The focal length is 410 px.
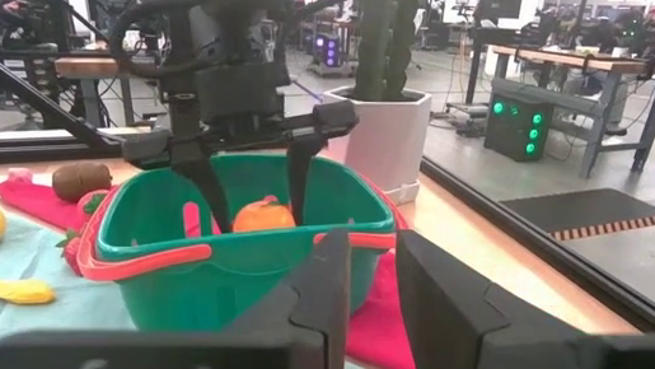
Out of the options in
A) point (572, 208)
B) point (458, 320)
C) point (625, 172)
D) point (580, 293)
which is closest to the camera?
point (458, 320)

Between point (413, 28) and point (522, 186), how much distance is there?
2.42m

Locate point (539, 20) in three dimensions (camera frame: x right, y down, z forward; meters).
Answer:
(1.639, -1.260, 3.094)

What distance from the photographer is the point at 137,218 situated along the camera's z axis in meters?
0.36

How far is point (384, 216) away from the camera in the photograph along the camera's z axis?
0.33 meters

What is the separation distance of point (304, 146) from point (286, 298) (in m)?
0.27

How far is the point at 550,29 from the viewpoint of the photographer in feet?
9.86

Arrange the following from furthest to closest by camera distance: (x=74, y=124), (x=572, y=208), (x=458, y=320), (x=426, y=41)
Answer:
(x=426, y=41), (x=572, y=208), (x=74, y=124), (x=458, y=320)

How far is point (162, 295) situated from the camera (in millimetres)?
280

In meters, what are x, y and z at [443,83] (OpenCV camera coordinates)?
(1.176, -1.026, 4.118)

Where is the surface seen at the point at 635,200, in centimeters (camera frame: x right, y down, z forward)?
(190.2, 9.8, 247.2)

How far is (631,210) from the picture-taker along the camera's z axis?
92.11 inches

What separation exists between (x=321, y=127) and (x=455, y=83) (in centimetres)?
407.7

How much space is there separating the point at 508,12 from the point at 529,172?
4.615 feet

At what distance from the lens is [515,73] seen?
3.53 metres

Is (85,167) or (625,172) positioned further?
(625,172)

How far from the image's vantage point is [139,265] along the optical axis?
0.830 ft

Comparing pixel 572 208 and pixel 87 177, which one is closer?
pixel 87 177

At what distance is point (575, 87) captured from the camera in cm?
313.2

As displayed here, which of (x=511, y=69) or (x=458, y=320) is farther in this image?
(x=511, y=69)

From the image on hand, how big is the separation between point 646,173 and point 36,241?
3.62 metres

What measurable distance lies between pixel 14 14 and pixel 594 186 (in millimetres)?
3365

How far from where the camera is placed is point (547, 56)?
2.51 m
